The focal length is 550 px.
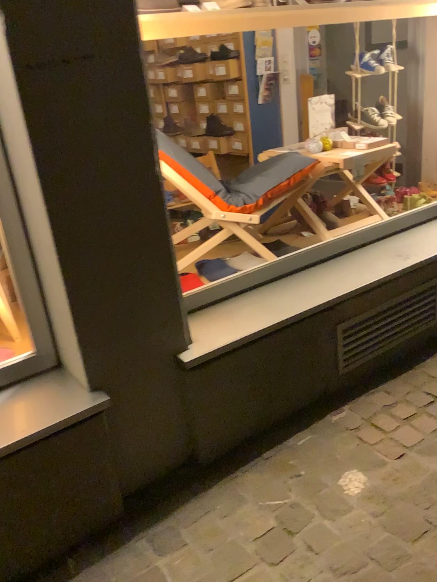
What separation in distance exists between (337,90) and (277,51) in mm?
526

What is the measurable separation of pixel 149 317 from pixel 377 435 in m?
0.92

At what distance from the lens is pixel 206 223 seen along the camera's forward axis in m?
2.34

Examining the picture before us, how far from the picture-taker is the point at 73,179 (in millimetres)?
1443

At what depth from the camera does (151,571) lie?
1.57 metres

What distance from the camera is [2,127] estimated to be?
1.43m

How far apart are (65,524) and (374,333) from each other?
1.37 meters

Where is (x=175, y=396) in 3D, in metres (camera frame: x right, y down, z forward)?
(-0.14, 0.35, 1.84)

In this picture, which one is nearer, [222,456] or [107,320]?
[107,320]

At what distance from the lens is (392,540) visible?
5.15 feet

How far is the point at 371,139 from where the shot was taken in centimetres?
256

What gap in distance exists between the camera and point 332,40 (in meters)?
3.52

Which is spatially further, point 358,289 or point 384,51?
point 384,51

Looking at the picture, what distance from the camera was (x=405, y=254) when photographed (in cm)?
237

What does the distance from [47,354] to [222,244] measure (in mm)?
960

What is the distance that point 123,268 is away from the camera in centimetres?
160

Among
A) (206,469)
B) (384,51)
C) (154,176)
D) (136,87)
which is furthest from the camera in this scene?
(384,51)

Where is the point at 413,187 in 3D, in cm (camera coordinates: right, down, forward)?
(115, -61, 325)

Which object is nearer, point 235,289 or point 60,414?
point 60,414

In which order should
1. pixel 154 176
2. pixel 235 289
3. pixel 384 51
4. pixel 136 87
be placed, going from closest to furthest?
pixel 136 87
pixel 154 176
pixel 235 289
pixel 384 51

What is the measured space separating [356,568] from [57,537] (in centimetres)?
86

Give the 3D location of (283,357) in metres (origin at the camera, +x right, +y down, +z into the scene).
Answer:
(0.23, 0.24, 2.01)

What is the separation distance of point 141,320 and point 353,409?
93cm
